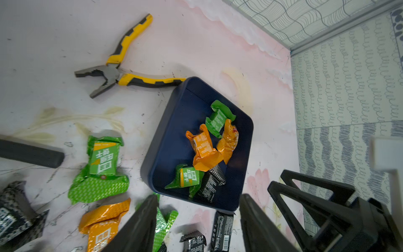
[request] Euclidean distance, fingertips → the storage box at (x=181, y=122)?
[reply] 20.0 centimeters.
